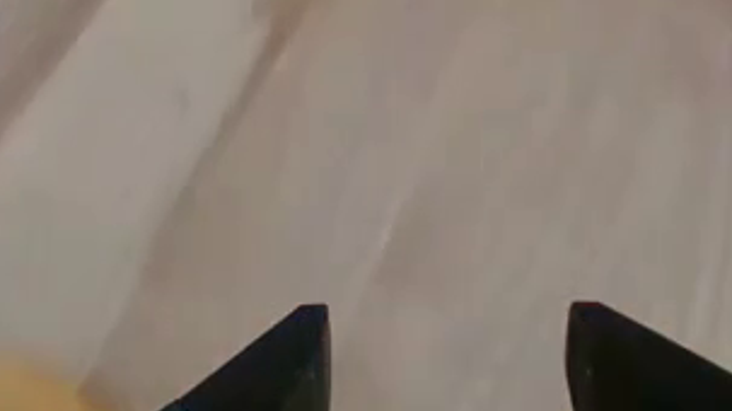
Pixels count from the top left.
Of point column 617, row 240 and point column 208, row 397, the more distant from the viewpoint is point column 617, row 240.
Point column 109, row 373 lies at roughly 16.5 cm from the camera.
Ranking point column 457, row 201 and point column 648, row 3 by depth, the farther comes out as point column 648, row 3.
